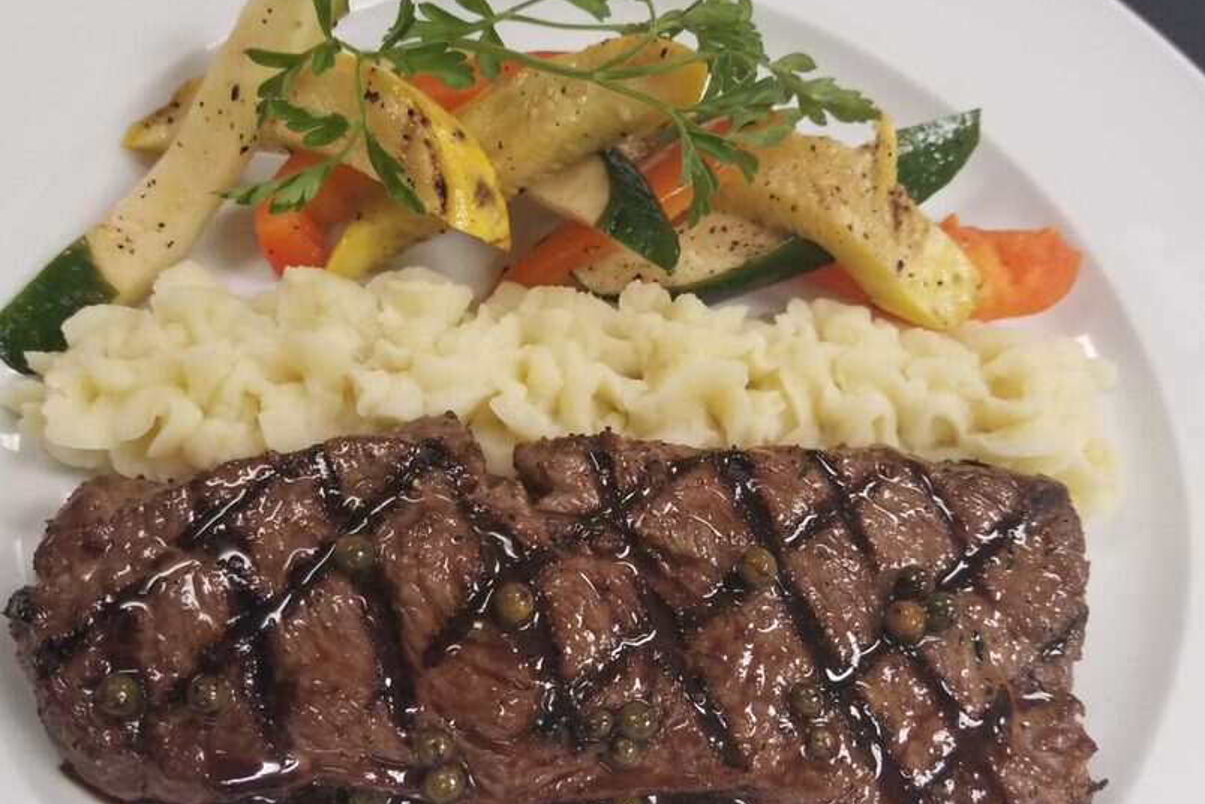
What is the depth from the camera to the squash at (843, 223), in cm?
21.3
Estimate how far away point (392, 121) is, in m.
0.20
